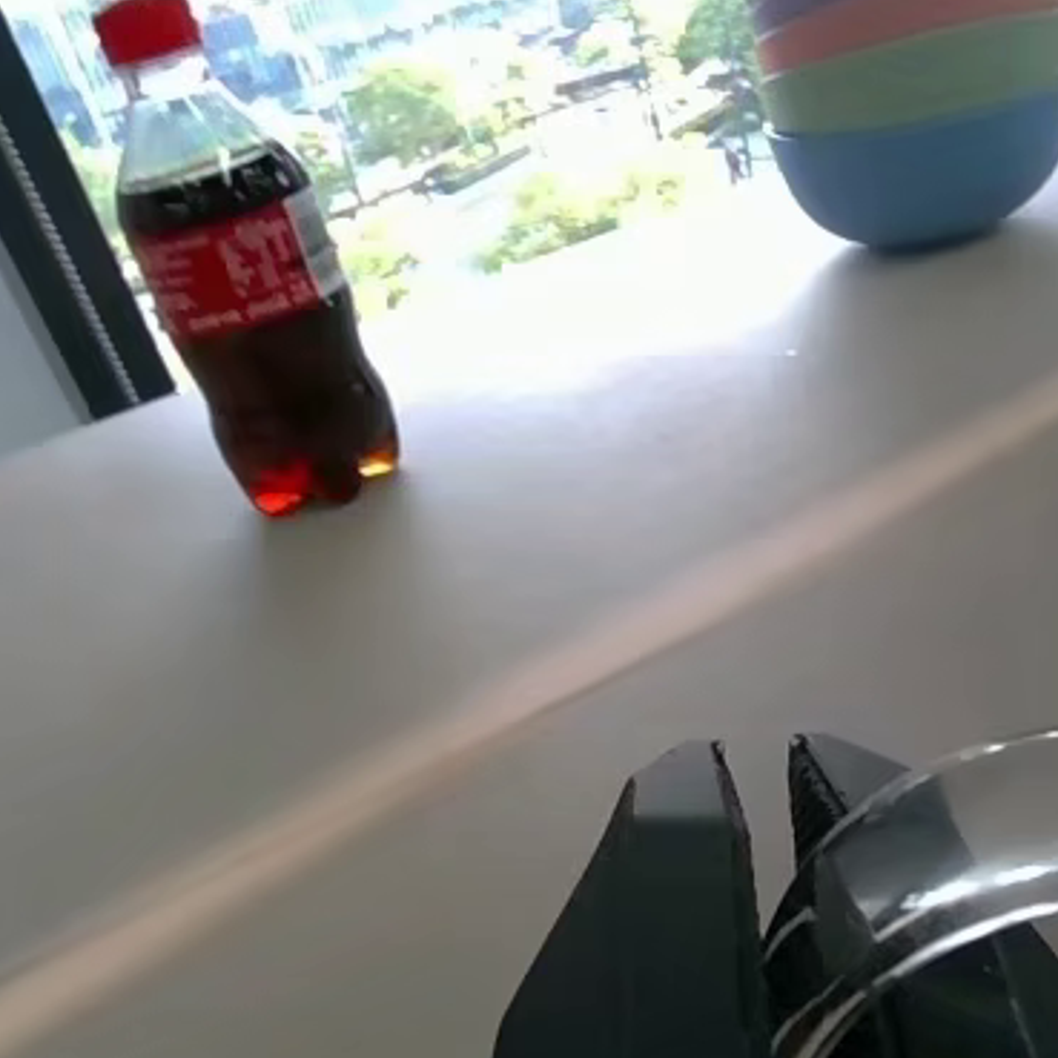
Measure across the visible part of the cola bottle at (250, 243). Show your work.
Physical size ~ 5.4 cm
Opposite edges: (148, 285), (321, 215)
Size in pixels = sqrt((321 - 148)**2 + (285 - 215)**2) = 187 px
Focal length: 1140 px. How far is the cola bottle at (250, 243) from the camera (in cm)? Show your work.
Depth = focal length * physical size / size in pixels = 1140 * 5.4 / 187 = 32.9 cm
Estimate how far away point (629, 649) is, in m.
0.255
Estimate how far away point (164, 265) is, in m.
0.318
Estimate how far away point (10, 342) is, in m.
0.682
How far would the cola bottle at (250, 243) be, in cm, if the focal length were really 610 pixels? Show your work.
Depth = focal length * physical size / size in pixels = 610 * 5.4 / 187 = 17.6 cm
